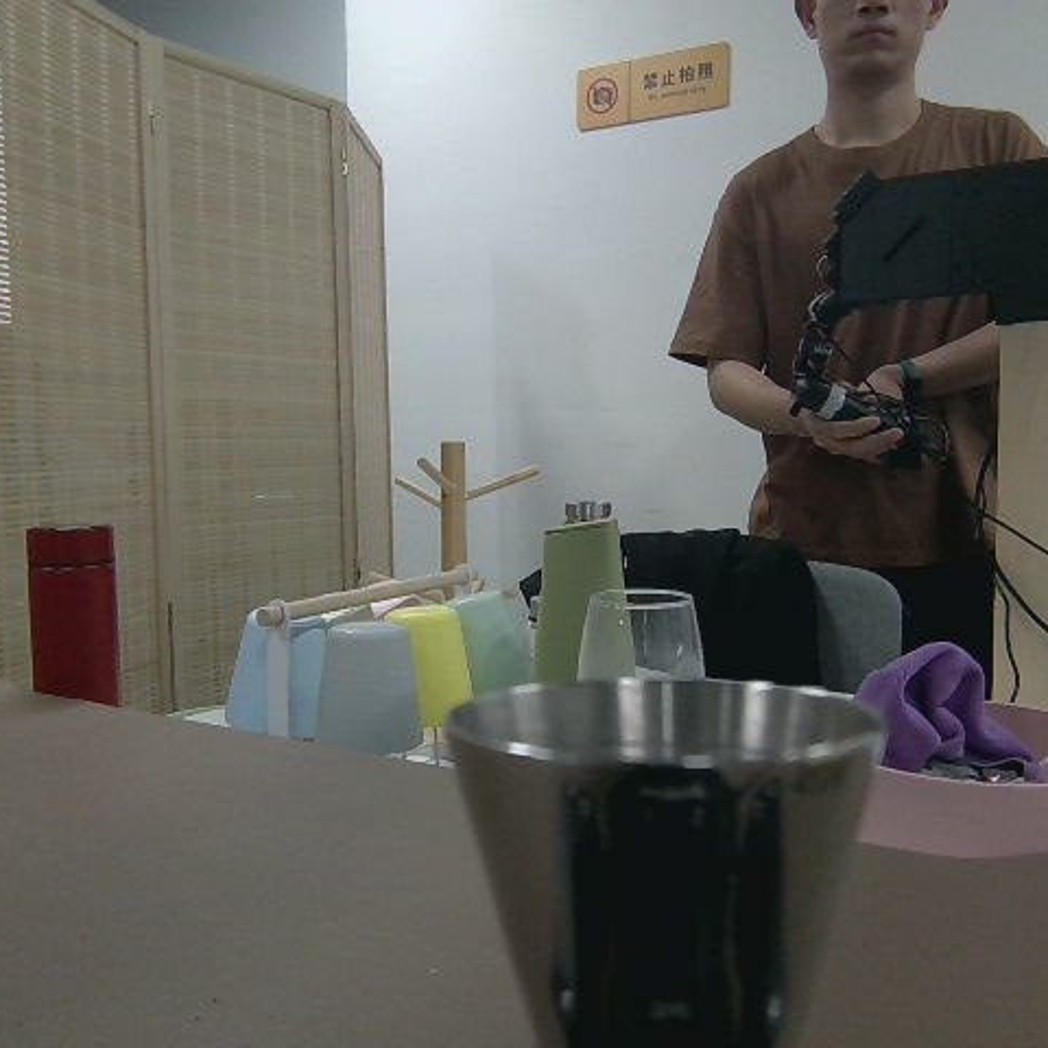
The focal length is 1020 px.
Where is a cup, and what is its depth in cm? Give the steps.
Location: (640, 632)
Opposite edges: (581, 635), (696, 633)
Apparent size = √((696 − 581)² + (635 − 633)²) = 115 px
Real size ≈ 6.7 cm
Depth = focal length × real size ÷ apparent size = 1020 × 6.7 ÷ 115 = 59.4 cm
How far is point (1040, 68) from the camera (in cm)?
210.3
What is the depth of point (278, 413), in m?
1.840
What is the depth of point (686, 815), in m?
0.198
